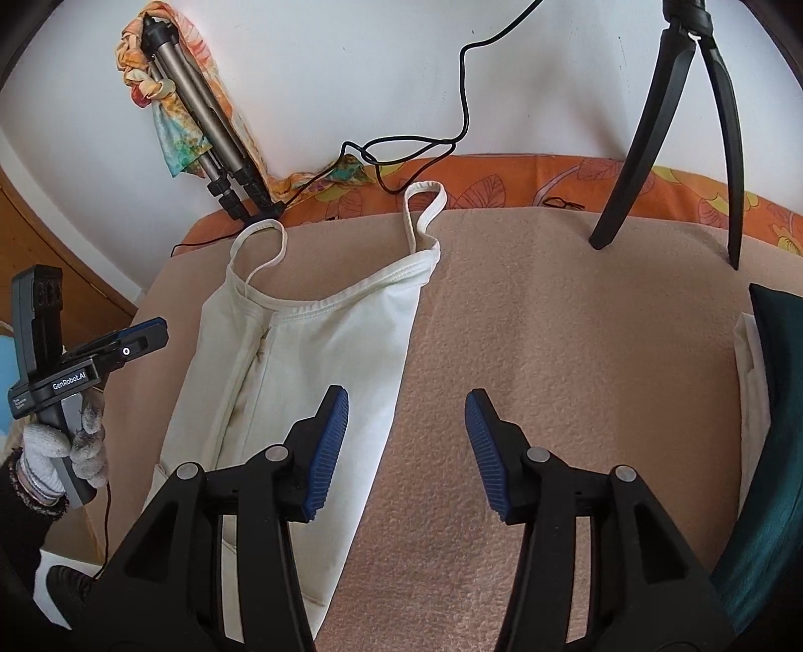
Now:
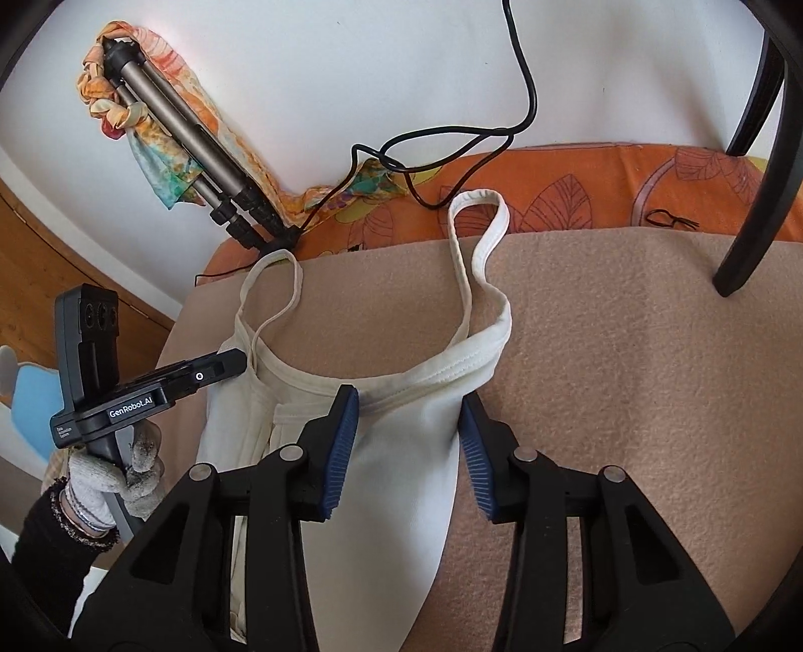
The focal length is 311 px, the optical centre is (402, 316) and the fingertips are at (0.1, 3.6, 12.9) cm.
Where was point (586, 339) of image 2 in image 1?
[489, 268]
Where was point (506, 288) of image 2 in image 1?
[439, 240]
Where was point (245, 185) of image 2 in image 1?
[245, 164]
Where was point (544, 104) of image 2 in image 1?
[480, 125]
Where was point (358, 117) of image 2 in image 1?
[344, 121]
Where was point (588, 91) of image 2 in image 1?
[515, 116]
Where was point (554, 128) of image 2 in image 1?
[488, 143]
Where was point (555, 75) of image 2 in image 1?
[491, 105]
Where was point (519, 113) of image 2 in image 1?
[458, 129]
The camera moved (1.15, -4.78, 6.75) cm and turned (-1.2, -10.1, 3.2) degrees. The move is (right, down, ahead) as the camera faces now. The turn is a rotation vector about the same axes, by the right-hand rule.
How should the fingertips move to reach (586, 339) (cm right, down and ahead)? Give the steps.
In image 1: (489, 268)
Lens distortion: too large to triangulate
Depth ~ 10.9 cm
Right of the camera ~ 7.4 cm
Down from the camera ~ 0.9 cm
Offset = (right, down, depth) - fingertips = (7.4, 0.9, 10.9) - (0.1, 3.6, 12.9) = (7.3, -2.7, -2.0) cm
Is that point where the fingertips would close? no
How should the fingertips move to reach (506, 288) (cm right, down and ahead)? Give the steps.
In image 1: (439, 240)
Lens distortion: small
Without the rotation = (439, 240) rotated by (1.2, 10.1, -3.2) degrees = (492, 227)
Shift in y = 227 - 288 = -61 px
Pixels from centre = 227 - 316 = -89 px
Depth = (focal length * move down - pixels from centre * move ahead) / shift = (311 * (-4.78) - (-89) * 6.75) / (-61) = (-1486.58 - (-600.75)) / (-61) = -885.83 / (-61) = 14.5 cm
Right of the camera ~ 5.1 cm
Down from the camera ~ -1.4 cm
Offset = (right, down, depth) - fingertips = (5.1, -1.4, 14.5) - (0.1, 3.6, 12.9) = (5.0, -5.0, 1.6) cm
Is that point where the fingertips would close? no
